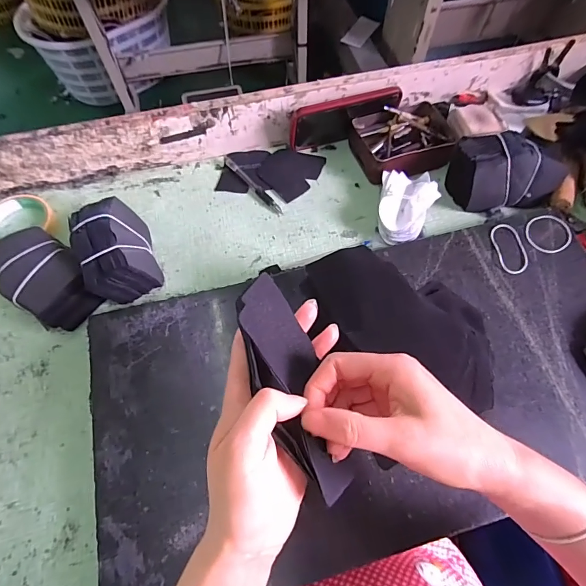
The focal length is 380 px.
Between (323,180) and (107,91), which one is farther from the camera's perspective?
(107,91)

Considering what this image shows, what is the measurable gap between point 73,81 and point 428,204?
1999 millimetres

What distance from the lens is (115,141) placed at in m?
0.510

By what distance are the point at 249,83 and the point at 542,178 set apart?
1.857 m

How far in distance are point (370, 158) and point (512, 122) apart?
9.01 inches

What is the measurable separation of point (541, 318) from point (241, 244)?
0.369 meters

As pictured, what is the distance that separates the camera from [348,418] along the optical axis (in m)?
0.218

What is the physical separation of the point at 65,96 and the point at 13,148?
188.6 centimetres

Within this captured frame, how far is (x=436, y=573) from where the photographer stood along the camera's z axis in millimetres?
398

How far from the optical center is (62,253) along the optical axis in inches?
17.10

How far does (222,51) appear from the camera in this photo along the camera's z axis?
174.4cm

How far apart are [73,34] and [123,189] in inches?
61.64

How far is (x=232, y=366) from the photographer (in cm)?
25.0

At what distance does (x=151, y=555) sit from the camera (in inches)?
12.88

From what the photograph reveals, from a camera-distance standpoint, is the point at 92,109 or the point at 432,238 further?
the point at 92,109

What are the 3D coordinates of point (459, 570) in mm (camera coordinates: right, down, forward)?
(195, 326, 441)

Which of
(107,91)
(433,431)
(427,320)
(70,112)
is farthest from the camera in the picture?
(70,112)

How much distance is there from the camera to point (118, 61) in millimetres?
1662

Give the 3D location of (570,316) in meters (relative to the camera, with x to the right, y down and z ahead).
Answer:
(0.315, 0.026, 0.427)

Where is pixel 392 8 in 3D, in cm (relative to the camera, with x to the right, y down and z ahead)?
(43.8, -125.4, 165.8)

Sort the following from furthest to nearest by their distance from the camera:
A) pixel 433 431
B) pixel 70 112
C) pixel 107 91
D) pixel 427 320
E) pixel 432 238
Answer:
pixel 70 112 → pixel 107 91 → pixel 432 238 → pixel 427 320 → pixel 433 431

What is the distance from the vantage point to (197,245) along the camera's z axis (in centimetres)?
49.8

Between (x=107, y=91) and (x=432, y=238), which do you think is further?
(x=107, y=91)
